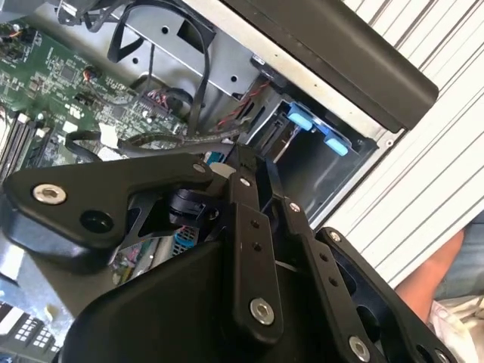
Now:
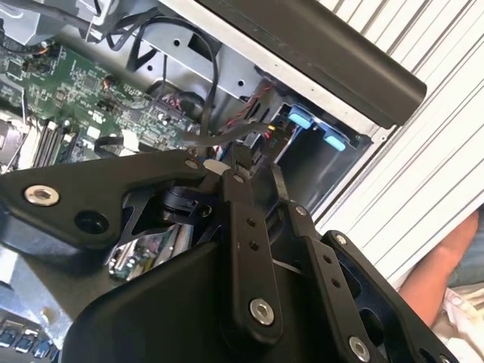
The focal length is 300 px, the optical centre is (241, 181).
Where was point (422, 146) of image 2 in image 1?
[417, 156]
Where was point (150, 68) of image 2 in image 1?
[135, 61]
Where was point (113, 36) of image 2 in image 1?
[90, 15]
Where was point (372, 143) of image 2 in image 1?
[377, 147]
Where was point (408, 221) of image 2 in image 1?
[401, 232]
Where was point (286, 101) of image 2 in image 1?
[285, 99]
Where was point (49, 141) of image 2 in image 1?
[19, 136]
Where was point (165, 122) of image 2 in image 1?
[149, 120]
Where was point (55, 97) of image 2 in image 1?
[28, 87]
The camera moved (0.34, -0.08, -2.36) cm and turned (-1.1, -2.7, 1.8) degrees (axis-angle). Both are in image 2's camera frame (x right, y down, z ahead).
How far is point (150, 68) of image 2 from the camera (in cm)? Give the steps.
Same point in image 1: (135, 61)
Lens distortion: small
With the camera's turn undone = (135, 61) rotated by (1.1, 2.7, -1.8) degrees = (146, 59)
Parallax in y = 59 − 68 = -9 px, too small to triangulate
Estimated depth ≈ 33.8 cm
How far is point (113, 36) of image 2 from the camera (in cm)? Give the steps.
Same point in image 1: (90, 15)
Lens distortion: small
With the camera's turn undone = (90, 15) rotated by (1.1, 2.7, -1.8) degrees = (101, 16)
Parallax in y = 16 − 36 = -20 px
Pixels from centre = 16 − 181 = -165 px
Depth = (focal length × move down − pixels from centre × move ahead) ÷ parallax = (300 × (-0.08) − (-165) × (-2.36)) ÷ (-20) = (-24 − 389.4) ÷ (-20) = -413.4 ÷ (-20) = 20.7 cm
